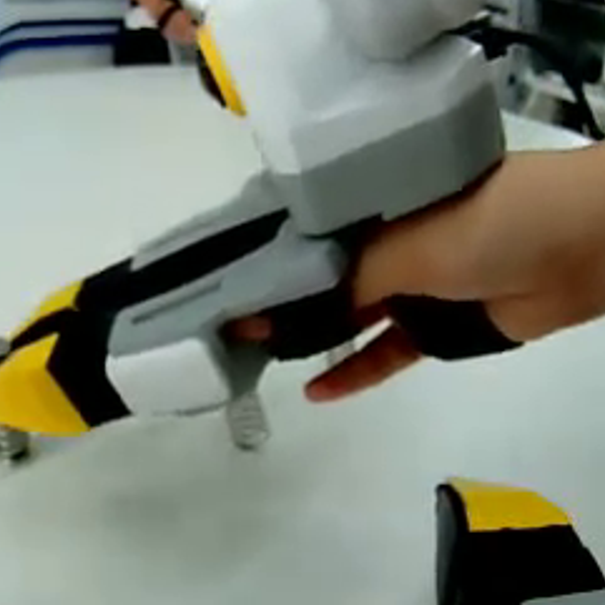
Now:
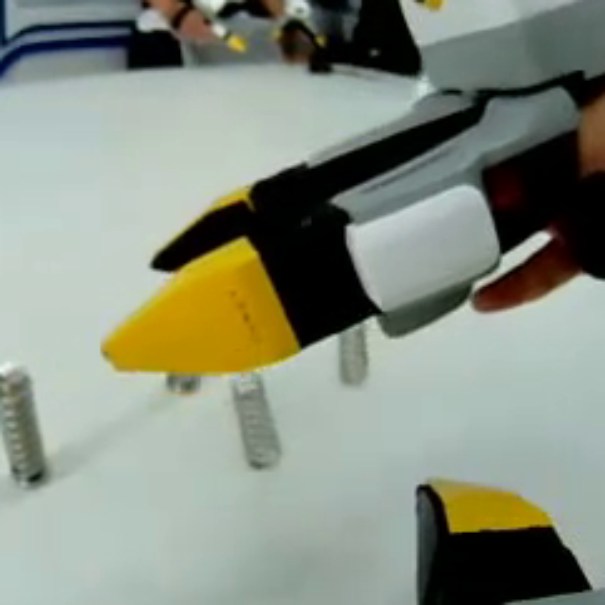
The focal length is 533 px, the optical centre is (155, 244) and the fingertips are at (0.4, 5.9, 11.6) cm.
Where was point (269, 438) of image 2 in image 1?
[257, 420]
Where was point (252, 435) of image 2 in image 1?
[239, 417]
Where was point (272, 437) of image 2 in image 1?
[260, 419]
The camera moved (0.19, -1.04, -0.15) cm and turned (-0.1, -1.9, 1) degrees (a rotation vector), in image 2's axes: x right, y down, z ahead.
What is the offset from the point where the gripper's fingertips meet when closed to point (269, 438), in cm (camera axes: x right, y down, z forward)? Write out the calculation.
In image 1: (257, 420)
Lens distortion: too large to triangulate
Depth ≈ 22.3 cm
Right of the camera ≈ 5.1 cm
Down from the camera ≈ 8.6 cm
From the fingertips = (right, down, depth) − fingertips = (5.1, 8.6, 22.3) − (0.4, 5.9, 11.6) = (4.7, 2.7, 10.7) cm
Between the fingers? no
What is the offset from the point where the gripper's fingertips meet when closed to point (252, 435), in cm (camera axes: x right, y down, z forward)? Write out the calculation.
In image 1: (239, 417)
Lens distortion: too large to triangulate
Depth ≈ 22.6 cm
Right of the camera ≈ 4.3 cm
Down from the camera ≈ 8.6 cm
From the fingertips = (right, down, depth) − fingertips = (4.3, 8.6, 22.6) − (0.4, 5.9, 11.6) = (3.9, 2.7, 11.0) cm
Between the fingers? no
